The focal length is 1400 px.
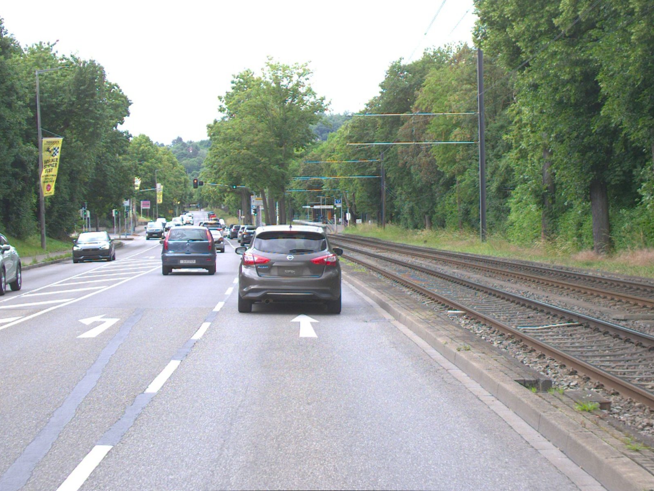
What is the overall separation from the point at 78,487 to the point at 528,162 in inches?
2494

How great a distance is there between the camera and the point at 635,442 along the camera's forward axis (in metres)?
8.98

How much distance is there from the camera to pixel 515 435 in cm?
1013

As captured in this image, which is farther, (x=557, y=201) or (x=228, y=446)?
(x=557, y=201)

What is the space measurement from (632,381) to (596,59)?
33438mm

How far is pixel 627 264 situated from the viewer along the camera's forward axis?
42.3 metres

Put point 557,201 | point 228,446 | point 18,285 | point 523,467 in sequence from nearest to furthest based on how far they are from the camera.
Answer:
point 523,467 → point 228,446 → point 18,285 → point 557,201

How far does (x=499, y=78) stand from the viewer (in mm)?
79602

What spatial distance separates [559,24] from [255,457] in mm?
41422

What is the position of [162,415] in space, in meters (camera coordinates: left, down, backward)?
(1.33, 1.36, -11.26)

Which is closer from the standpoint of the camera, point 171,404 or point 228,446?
point 228,446

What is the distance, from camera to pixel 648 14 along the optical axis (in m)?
38.9

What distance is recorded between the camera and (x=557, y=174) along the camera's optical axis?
57.4 m

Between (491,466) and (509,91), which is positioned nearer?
(491,466)

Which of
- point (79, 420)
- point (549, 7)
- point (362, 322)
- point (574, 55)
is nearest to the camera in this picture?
point (79, 420)

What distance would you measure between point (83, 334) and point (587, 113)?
31.9 metres

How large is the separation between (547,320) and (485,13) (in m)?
34.3

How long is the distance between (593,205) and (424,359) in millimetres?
34026

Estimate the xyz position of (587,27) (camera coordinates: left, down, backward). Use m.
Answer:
(-8.96, -7.42, -48.18)

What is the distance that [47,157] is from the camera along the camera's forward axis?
74.0 meters

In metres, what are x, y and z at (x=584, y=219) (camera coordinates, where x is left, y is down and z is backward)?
(-9.99, -1.01, -54.32)

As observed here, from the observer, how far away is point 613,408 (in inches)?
451

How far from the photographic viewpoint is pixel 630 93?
1612 inches
